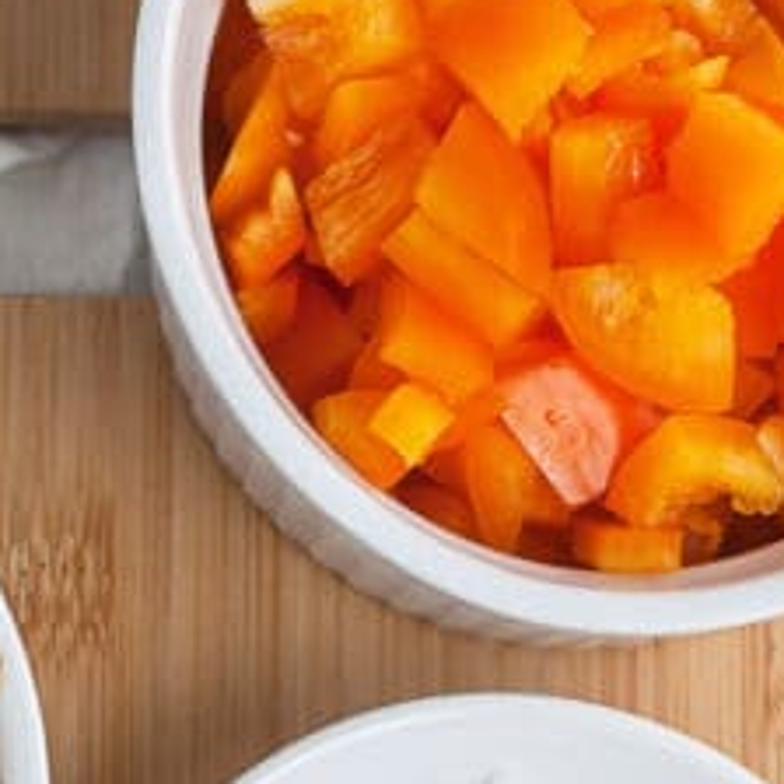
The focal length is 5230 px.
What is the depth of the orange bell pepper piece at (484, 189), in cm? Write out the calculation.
Opposite edges: (429, 161), (551, 269)
Actual span ≈ 1.8 cm
Span in pixels = √((551 - 429)² + (269 - 161)²) = 163 px
Distance from the camera = focal length × actual span / span in pixels = 5230 × 1.8 / 163 = 57.8 cm
